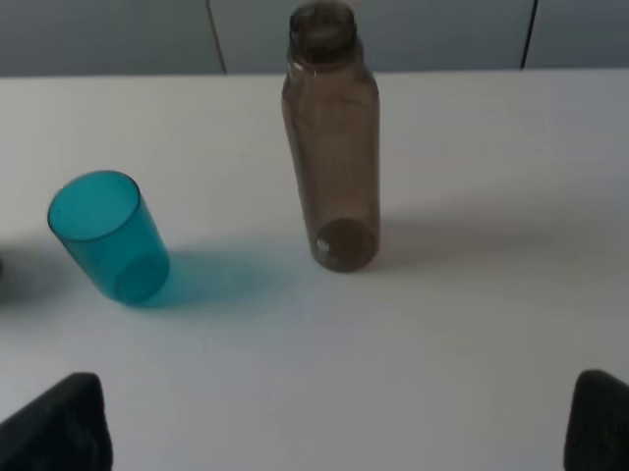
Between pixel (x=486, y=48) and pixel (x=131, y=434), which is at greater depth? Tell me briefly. It would be pixel (x=486, y=48).
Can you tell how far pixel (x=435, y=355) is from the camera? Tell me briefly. It's roughly 17.9 inches from the lens.
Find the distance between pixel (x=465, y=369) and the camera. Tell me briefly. I'd say 17.5 inches.
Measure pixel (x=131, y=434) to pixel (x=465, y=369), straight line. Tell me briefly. Approximately 9.9 inches.
